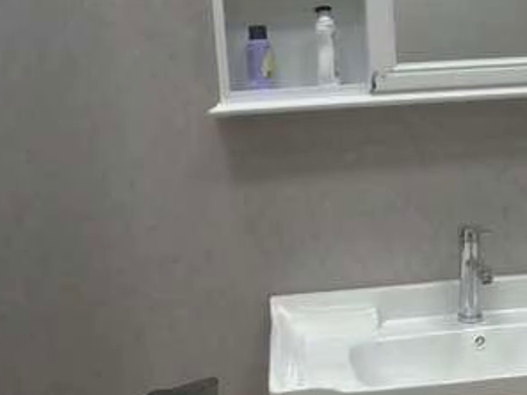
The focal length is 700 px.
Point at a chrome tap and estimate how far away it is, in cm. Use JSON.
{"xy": [476, 274], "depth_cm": 135.5}
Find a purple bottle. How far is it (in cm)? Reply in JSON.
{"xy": [262, 64], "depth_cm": 127.7}
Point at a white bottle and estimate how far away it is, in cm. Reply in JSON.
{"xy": [326, 25], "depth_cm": 126.9}
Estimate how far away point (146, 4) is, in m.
1.314
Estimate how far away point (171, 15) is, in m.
1.321
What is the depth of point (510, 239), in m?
1.437
